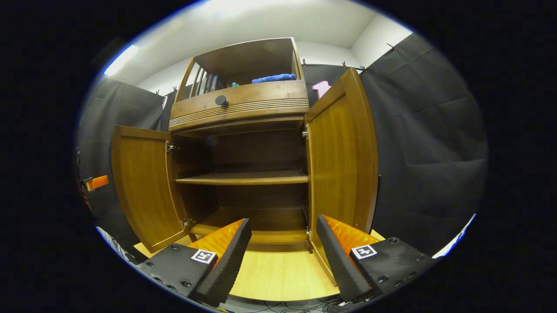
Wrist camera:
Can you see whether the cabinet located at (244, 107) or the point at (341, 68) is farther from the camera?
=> The point at (341, 68)
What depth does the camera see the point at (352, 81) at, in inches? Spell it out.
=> Six inches
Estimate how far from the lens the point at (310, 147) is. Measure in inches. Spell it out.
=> Sixteen inches
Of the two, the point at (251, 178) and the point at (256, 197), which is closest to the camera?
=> The point at (251, 178)
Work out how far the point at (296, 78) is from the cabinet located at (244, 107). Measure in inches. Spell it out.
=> Eleven inches
